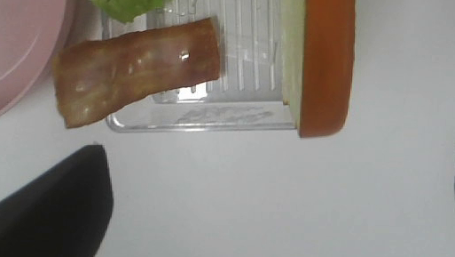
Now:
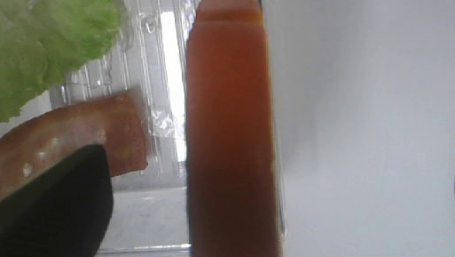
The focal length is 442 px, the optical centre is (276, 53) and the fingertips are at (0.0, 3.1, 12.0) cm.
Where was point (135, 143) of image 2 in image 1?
[211, 59]
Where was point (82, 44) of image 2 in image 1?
out of view
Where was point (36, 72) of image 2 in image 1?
out of view
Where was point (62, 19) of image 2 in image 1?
out of view
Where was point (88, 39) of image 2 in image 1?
out of view
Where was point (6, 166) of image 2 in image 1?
[120, 59]
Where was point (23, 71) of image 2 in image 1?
out of view
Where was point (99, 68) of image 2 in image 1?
[188, 0]
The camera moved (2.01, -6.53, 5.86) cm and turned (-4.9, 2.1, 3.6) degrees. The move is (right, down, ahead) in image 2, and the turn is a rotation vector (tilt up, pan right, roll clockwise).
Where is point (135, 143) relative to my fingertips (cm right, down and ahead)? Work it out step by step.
Match in image 1: (211, 59)
Lens distortion: small
With the camera's turn undone = (211, 59) rotated by (4.9, -2.1, -3.6) degrees = (194, 26)
Disparity in y = 26 - 143 = -117 px
Pixels from centre = 26 - 53 = -27 px
Depth = (focal length * move down - pixels from centre * move ahead) / disparity = (442 * (-6.53) - (-27) * 5.86) / (-117) = (-2886.26 - (-158.22)) / (-117) = -2728.04 / (-117) = 23.3 cm
Right of the camera = (x - centre x) * depth / focal length = (135 - 276) * 23.3 / 442 = -7.4 cm
Down from the camera = (y - centre y) * depth / focal length = (143 - 53) * 23.3 / 442 = 4.7 cm
From the fingertips = (right, down, depth) - fingertips = (-7.4, 4.7, 23.3) - (0.0, 3.1, 12.0) = (-7.4, 1.6, 11.3) cm
If I closed now, would that point be between the fingertips? no
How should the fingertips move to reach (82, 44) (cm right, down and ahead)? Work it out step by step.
Match in image 1: out of view, so can't triangulate
Depth by eye: about 23.0 cm
Right of the camera = (x - centre x) * depth / focal length = (82 - 276) * 23.0 / 442 = -10.1 cm
Down from the camera = (y - centre y) * depth / focal length = (44 - 53) * 23.0 / 442 = -0.5 cm
From the fingertips = (right, down, depth) - fingertips = (-10.1, -0.5, 23.0) - (0.0, 3.1, 12.0) = (-10.1, -3.6, 11.0) cm
If I closed now, would that point be between the fingertips? no
